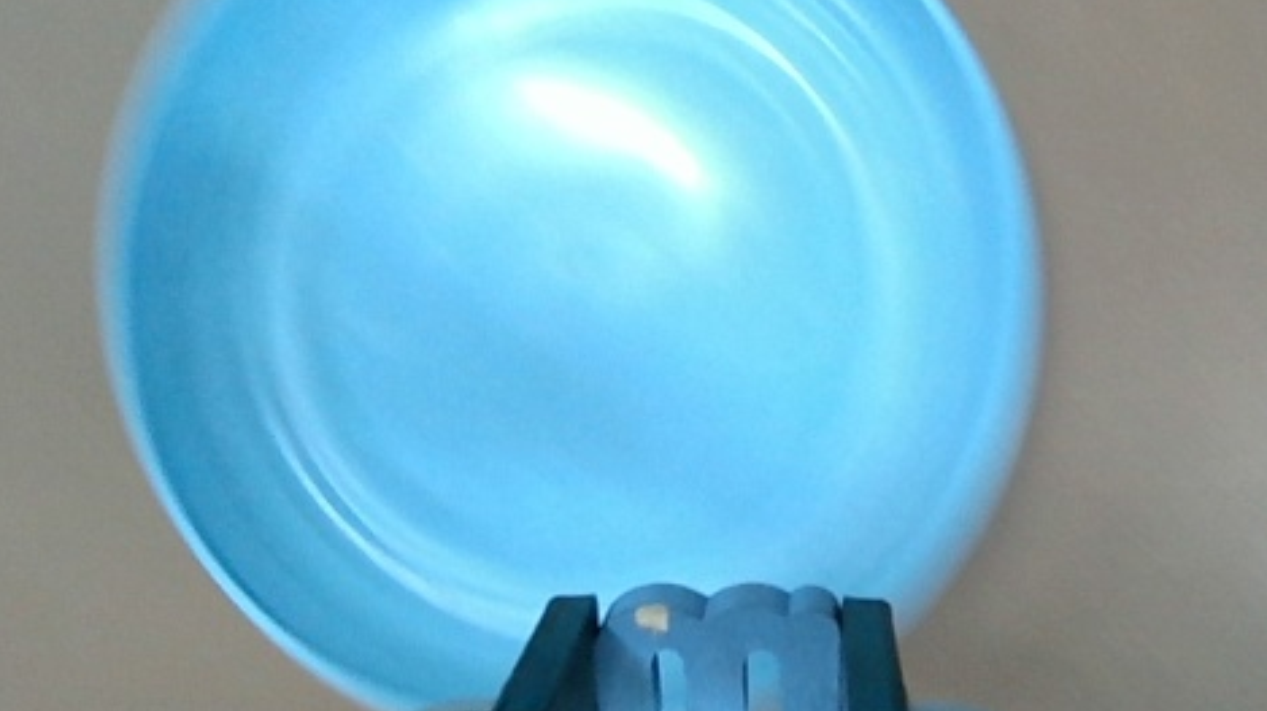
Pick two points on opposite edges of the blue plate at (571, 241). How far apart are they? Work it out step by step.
True size ~ 19.9 cm
Opposite edges: (103, 322), (1017, 156)
Size in the image = sqrt((1017 - 103)**2 + (322 - 156)**2) = 929 px
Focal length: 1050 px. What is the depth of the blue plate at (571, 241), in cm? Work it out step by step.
Distance = focal length * true size / size in the image = 1050 * 19.9 / 929 = 22.5 cm
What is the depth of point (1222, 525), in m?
0.239
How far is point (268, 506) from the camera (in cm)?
23.7
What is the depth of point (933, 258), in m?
0.227
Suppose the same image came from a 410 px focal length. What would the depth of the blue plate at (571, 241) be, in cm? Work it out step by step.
Distance = focal length * true size / size in the image = 410 * 19.9 / 929 = 8.8 cm
